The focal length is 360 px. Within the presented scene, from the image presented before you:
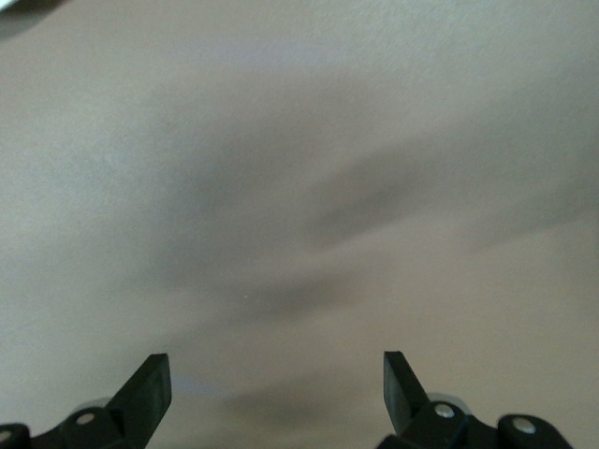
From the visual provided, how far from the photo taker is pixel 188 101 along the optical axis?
0.199 meters

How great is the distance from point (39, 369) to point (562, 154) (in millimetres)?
400

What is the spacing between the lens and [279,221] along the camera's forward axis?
0.224 meters

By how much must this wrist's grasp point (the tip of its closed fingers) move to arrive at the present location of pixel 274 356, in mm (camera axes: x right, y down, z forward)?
(-9, 37, 105)

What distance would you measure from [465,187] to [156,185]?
0.183 meters

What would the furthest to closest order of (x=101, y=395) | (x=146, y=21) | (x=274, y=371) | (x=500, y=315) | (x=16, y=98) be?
(x=101, y=395), (x=274, y=371), (x=500, y=315), (x=16, y=98), (x=146, y=21)

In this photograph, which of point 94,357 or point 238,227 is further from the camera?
point 94,357

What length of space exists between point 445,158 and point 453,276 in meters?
0.078

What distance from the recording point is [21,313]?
0.885 ft

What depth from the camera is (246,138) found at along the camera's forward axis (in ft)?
0.673

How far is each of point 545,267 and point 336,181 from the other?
0.142 meters

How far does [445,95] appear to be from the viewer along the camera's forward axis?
0.189 metres

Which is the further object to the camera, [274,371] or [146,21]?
[274,371]

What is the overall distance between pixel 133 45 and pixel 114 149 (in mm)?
59

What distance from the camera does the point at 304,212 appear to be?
0.724 ft

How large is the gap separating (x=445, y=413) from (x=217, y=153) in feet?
0.557

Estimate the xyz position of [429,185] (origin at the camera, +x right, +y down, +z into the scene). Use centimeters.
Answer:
(7.3, -2.3, 20.8)

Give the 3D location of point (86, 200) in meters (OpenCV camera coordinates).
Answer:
(-0.137, -0.016, 0.228)

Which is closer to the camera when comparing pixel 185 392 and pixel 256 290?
pixel 256 290

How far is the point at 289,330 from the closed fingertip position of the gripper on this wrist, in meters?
0.095

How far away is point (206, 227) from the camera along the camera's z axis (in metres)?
0.230

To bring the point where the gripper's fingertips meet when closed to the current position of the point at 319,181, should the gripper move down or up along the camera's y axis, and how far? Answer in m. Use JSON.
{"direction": "up", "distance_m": 0.086}

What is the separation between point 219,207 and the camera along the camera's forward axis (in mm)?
223

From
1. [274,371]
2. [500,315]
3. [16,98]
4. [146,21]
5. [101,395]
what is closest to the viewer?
[146,21]

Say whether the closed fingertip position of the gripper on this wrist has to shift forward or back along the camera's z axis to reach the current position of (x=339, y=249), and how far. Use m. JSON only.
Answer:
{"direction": "forward", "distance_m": 0.065}

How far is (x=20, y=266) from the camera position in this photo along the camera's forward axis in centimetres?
25.2

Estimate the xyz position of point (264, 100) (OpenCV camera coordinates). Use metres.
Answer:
(-0.020, -0.068, 0.196)
